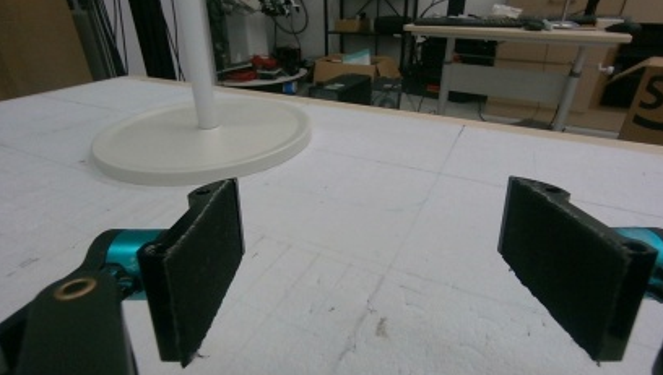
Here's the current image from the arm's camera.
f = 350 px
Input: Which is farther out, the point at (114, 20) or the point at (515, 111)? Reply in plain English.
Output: the point at (515, 111)
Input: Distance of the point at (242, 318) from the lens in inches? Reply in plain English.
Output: 6.5 inches, roughly.
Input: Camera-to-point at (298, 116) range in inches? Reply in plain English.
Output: Its depth is about 15.1 inches.
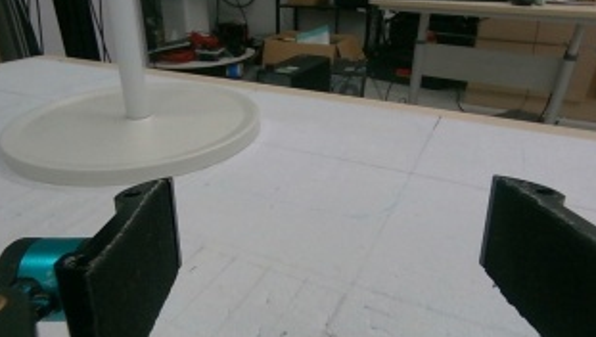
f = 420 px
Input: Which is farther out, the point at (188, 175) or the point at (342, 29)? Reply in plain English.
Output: the point at (342, 29)
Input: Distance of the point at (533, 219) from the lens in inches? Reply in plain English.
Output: 3.5 inches, roughly.
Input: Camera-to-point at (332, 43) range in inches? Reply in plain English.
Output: Its depth is about 108.2 inches.
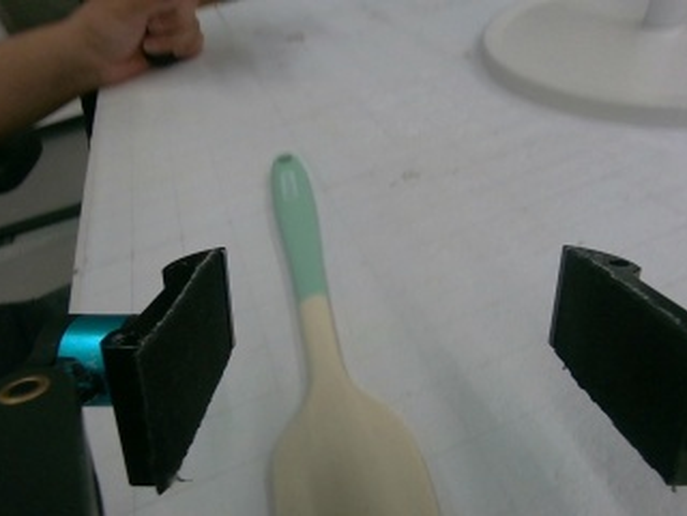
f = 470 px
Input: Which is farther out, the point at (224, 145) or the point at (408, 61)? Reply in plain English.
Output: the point at (408, 61)
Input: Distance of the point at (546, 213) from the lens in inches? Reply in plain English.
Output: 7.6 inches, roughly.
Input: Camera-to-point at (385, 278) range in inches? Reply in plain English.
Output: Its depth is about 7.1 inches.
